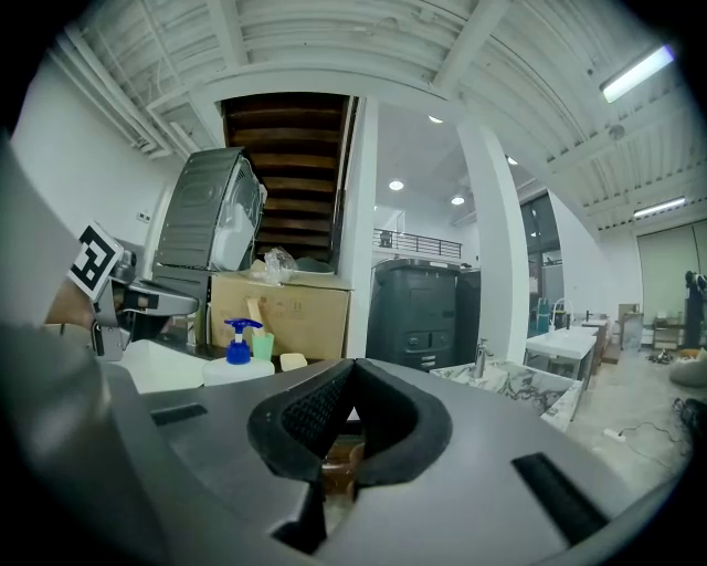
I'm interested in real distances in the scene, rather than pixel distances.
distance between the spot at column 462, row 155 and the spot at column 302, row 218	330.5 cm
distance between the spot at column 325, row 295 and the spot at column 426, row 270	68.2 cm
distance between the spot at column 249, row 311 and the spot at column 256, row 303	5.4 cm
